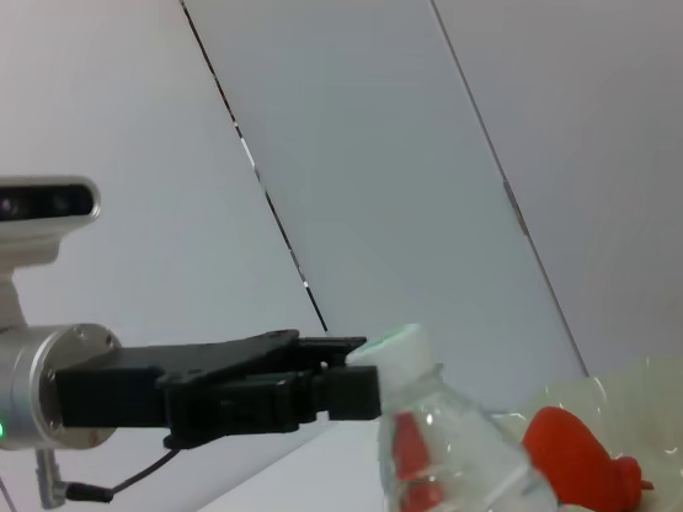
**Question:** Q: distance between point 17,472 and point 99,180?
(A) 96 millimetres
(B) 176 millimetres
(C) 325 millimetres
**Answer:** C

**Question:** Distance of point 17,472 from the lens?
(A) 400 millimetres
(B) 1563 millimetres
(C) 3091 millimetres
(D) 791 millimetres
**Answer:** D

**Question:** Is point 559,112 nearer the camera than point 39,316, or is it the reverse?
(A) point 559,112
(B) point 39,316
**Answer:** A

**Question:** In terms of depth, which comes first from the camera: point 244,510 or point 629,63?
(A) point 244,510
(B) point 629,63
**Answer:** B

